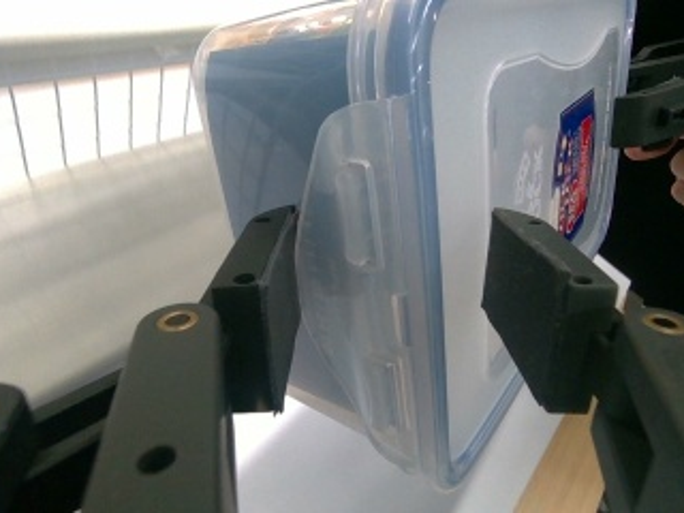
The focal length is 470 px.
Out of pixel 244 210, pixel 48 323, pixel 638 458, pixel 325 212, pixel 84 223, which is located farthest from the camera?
pixel 84 223

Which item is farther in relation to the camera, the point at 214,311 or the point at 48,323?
the point at 48,323

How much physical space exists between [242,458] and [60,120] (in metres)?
0.300

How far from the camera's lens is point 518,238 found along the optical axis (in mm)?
96

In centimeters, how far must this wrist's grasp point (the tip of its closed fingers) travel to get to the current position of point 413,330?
1.8

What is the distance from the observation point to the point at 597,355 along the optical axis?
0.078 meters

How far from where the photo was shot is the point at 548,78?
0.168 m

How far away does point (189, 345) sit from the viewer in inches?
2.77

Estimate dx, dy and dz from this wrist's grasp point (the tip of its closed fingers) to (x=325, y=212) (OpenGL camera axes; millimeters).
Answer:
(-19, 13, -6)

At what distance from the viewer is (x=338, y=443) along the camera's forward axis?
295 millimetres

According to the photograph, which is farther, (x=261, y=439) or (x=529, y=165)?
(x=261, y=439)

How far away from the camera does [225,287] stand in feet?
0.266

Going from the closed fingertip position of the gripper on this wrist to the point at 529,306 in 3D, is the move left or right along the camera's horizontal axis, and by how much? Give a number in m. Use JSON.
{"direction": "right", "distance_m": 0.022}

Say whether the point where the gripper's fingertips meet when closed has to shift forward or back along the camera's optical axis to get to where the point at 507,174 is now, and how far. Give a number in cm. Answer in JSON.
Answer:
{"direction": "forward", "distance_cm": 4.5}

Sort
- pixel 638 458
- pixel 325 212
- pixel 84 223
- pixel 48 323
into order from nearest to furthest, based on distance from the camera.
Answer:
pixel 638 458 < pixel 325 212 < pixel 48 323 < pixel 84 223

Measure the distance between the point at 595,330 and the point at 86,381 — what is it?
0.863ft

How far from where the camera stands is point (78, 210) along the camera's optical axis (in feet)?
1.064

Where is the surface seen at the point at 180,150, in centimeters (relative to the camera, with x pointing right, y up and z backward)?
(-13.6, 8.9, -39.7)

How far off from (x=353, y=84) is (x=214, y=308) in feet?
0.183

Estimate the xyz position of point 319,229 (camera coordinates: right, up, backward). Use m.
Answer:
(-0.006, 0.007, -0.121)

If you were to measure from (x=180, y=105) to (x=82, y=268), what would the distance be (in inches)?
8.31

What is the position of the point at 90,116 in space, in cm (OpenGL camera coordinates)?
(-20.8, 11.6, -39.2)

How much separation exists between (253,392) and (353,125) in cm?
5.9

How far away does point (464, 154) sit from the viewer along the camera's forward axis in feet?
0.398

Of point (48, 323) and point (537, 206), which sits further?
point (48, 323)

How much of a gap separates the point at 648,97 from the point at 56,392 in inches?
12.38

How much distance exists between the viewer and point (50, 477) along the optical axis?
0.207ft
